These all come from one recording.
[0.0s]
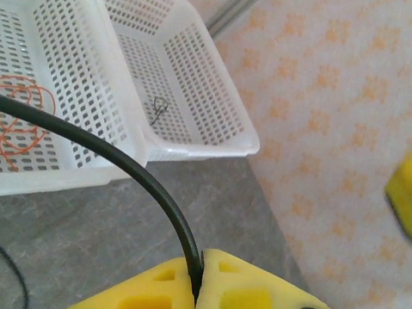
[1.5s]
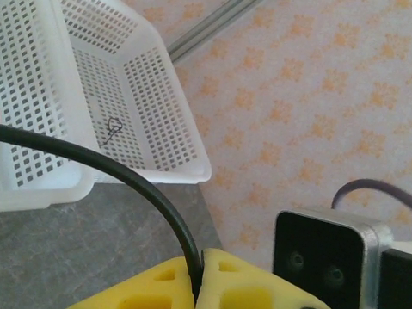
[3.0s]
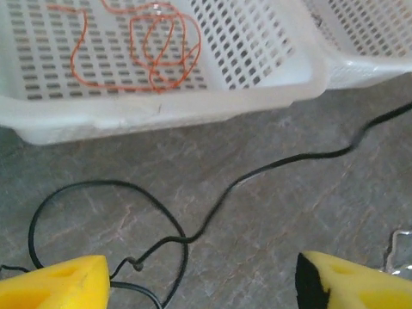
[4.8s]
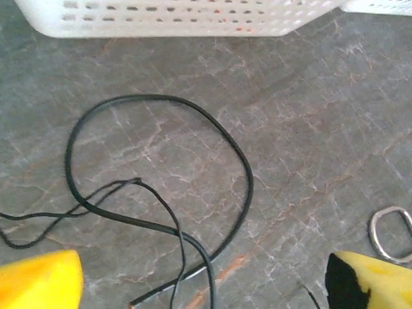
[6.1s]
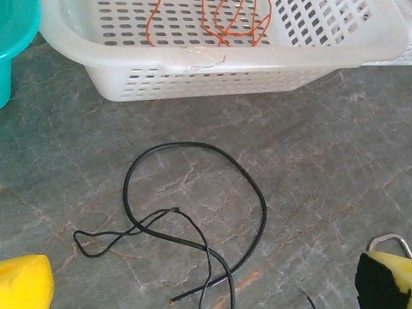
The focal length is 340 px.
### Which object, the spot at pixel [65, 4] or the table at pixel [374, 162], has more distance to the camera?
The table at pixel [374, 162].

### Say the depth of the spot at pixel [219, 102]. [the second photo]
80.4 cm.

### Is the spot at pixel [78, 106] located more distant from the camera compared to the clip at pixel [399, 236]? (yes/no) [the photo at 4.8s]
No.

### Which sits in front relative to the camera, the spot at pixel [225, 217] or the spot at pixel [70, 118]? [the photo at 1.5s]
The spot at pixel [70, 118].

